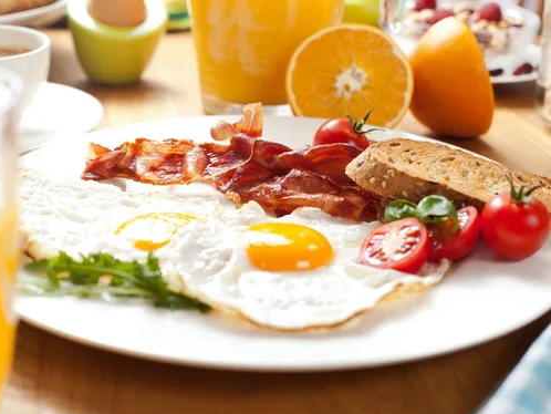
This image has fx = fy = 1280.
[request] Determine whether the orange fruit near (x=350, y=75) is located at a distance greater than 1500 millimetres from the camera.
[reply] No
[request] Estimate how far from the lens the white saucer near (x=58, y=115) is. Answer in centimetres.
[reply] 82.5 centimetres
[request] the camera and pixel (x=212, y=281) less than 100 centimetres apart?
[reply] Yes
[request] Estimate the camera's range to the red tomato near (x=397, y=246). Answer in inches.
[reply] 23.0 inches
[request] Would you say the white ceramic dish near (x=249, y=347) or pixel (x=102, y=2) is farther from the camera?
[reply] Pixel (x=102, y=2)
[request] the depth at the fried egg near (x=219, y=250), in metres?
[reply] 0.577 metres
